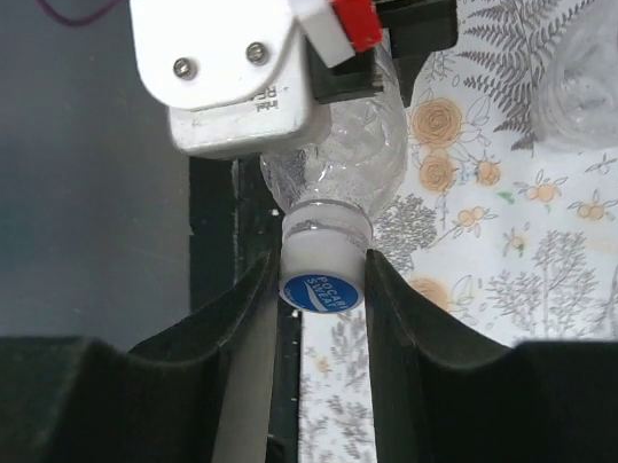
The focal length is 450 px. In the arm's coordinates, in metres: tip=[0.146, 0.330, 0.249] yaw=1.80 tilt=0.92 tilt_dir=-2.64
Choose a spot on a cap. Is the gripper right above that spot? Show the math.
Cap: at (326, 235)
Spot straight below the gripper: (324, 261)
Gap right in the image ≈ 0.003 m
Gap up in the image ≈ 0.009 m
Image right, in the arm's axes = (cos(yaw), sin(yaw)) = (cos(1.80), sin(1.80)) = (-0.227, 0.974)
Image up, in the arm's axes = (-sin(yaw), cos(yaw)) = (-0.974, -0.227)
Move = gap right * image right + gap up * image up = 0.003 * (-0.227, 0.974) + 0.009 * (-0.974, -0.227) = (-0.009, 0.001) m
New position = tip + move = (0.146, 0.330) + (-0.009, 0.001) = (0.137, 0.331) m
Distance to move = sqrt((-0.009)^2 + 0.001^2) = 0.009 m
Lined up (within 0.02 m)? 0.009 < 0.02, so yes
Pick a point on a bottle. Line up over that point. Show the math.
Bottle: at (617, 84)
Spot straight below the gripper: (324, 261)
Gap right in the image ≈ 0.097 m
Gap up in the image ≈ 0.065 m
Image right, in the arm's axes = (cos(yaw), sin(yaw)) = (cos(1.80), sin(1.80)) = (-0.227, 0.974)
Image up, in the arm's axes = (-sin(yaw), cos(yaw)) = (-0.974, -0.227)
Move = gap right * image right + gap up * image up = 0.097 * (-0.227, 0.974) + 0.065 * (-0.974, -0.227) = (-0.085, 0.080) m
New position = tip + move = (0.146, 0.330) + (-0.085, 0.080) = (0.061, 0.410) m
Distance to move = sqrt((-0.085)^2 + 0.080^2) = 0.117 m
Lined up to begin with (within 0.02 m)? 0.117 >= 0.02, so no
